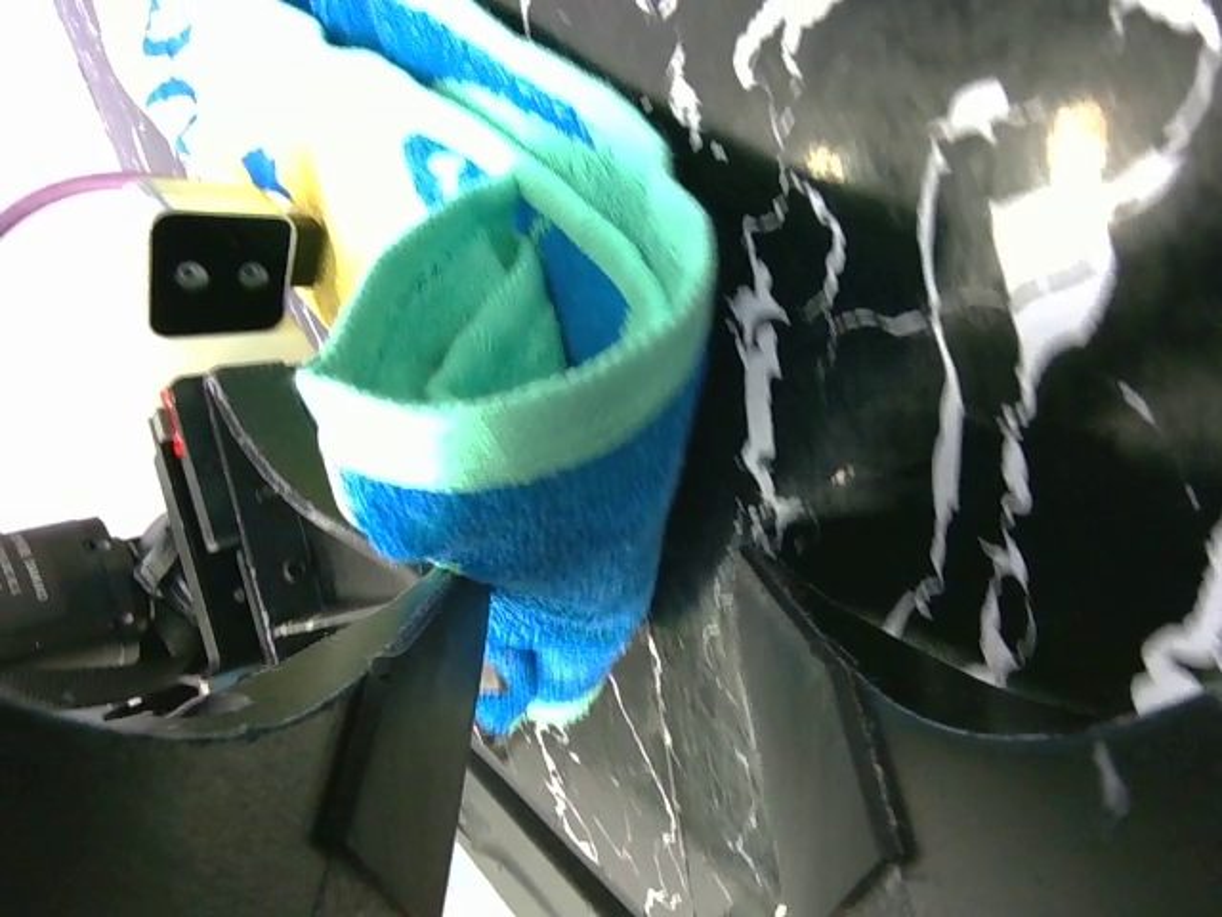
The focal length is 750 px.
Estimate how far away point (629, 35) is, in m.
0.12
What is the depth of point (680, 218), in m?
0.12
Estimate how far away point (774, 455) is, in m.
0.13
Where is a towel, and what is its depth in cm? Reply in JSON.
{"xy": [388, 94], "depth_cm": 17.5}
